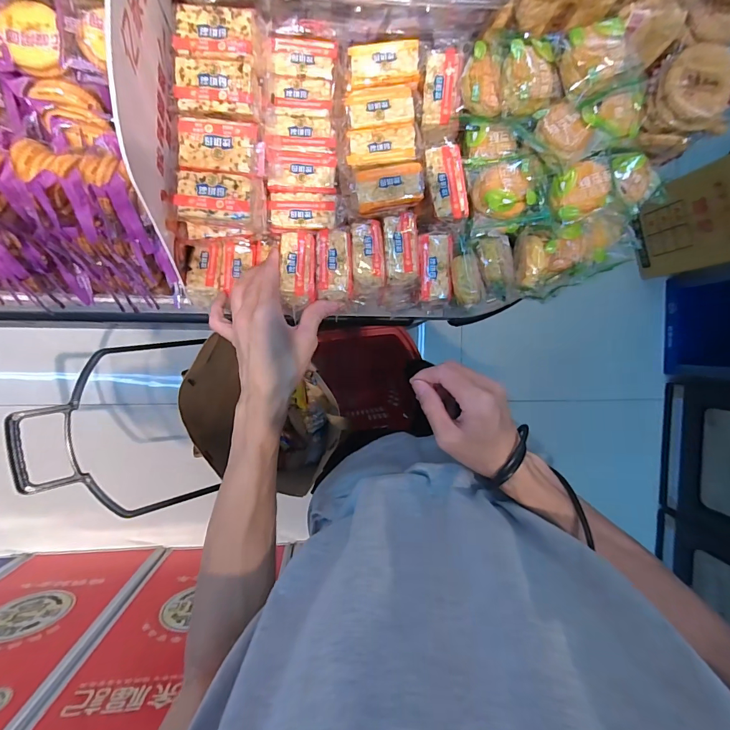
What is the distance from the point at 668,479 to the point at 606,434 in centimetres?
32.1

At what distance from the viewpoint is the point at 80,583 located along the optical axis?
1128 millimetres

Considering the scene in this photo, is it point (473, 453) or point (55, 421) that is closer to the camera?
point (473, 453)

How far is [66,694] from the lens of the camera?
2.508 feet

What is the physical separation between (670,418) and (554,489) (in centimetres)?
141.7

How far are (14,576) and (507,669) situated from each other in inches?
60.36

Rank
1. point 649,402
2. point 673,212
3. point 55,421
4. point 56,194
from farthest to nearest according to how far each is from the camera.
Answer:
1. point 649,402
2. point 673,212
3. point 55,421
4. point 56,194

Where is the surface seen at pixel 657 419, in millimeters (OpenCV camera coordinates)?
(1117, 208, 1502)

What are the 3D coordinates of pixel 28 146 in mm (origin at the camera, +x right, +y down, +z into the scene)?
(-295, -191, 345)

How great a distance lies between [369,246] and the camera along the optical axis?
42.0cm

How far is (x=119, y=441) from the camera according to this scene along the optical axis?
1.297 metres

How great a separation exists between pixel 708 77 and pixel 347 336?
0.778 m

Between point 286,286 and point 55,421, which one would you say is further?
point 55,421

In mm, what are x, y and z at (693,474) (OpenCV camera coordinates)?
(1107, 368, 1326)

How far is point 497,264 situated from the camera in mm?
400

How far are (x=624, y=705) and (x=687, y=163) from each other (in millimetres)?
2361

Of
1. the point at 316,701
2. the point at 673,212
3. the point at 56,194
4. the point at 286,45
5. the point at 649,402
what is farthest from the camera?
the point at 649,402

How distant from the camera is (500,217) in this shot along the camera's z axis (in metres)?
0.393

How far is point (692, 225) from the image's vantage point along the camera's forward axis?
3.974 feet

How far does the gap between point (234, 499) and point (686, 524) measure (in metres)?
1.593

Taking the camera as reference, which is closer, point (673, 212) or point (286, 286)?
point (286, 286)

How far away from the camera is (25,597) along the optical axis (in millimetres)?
1054

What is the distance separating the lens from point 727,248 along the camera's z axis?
1176 mm
